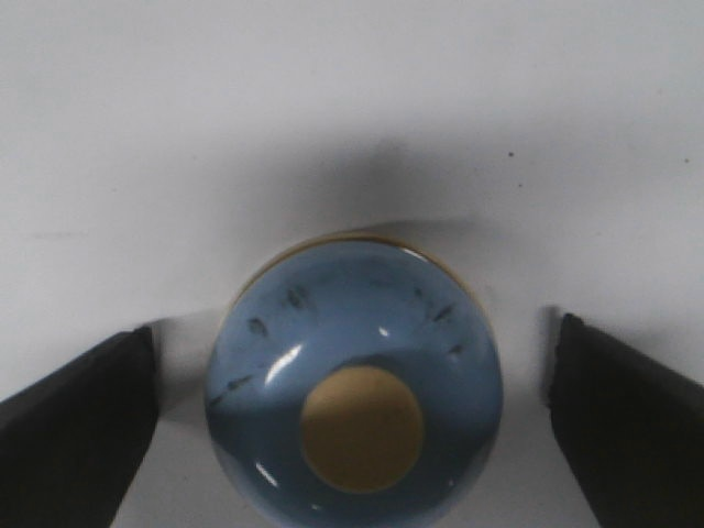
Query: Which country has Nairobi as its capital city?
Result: Kenya
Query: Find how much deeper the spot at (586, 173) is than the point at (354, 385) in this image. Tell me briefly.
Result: 4 cm behind.
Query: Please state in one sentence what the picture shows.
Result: The picture shows a shiny blue round object with a tan circle on it, positioned between two dark gripper fingers over a pale surface.
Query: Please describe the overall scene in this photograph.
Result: A glossy blue, round object with a tan circle on its face and small dark markings sits on a plain, pale surface. Two dark gripper fingers are visible at the lower left and lower right edges. A few small dark specks are scattered on the surface.
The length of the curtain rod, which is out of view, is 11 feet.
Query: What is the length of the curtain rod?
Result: 11 feet
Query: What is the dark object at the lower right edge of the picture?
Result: A gripper finger
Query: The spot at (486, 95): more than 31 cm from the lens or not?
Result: no
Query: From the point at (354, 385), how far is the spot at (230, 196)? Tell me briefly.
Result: Looks like 6 cm.
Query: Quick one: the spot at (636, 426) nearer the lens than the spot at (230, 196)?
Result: yes
